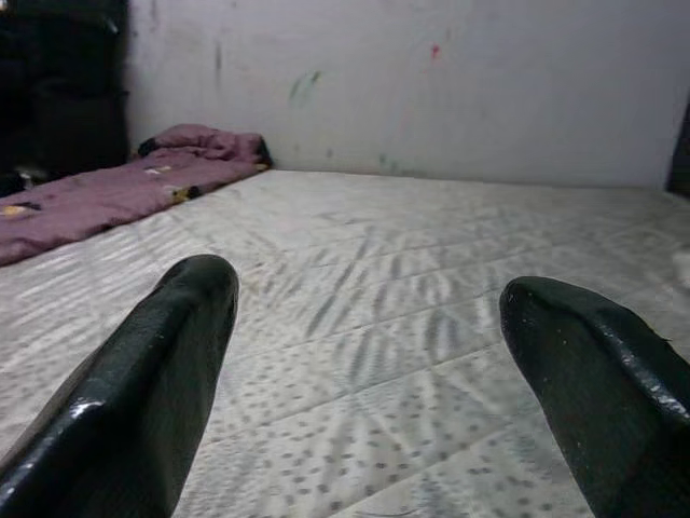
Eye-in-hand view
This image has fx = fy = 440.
### Distance of the purple blanket at 163,174 from the lens in cm?
The estimated depth of the purple blanket at 163,174 from the camera is 126.6 cm.

### What is the depth value of pixel 178,210 in cm?
The depth of pixel 178,210 is 102.1 cm.

### How much farther away does pixel 234,210 sit than pixel 110,287 in cm?
Pixel 234,210 is farther from the camera than pixel 110,287 by 39.0 cm.

### Tell me the distance from the camera to pixel 677,328. Use cm.
The scene depth at pixel 677,328 is 54.0 cm.

### closer one? pixel 251,378 / pixel 629,216
Between pixel 251,378 and pixel 629,216, the lens is nearest to pixel 251,378.

### How far into the scene is pixel 113,351, counting from the camera in cm?
The image puts pixel 113,351 at a depth of 6.2 cm.

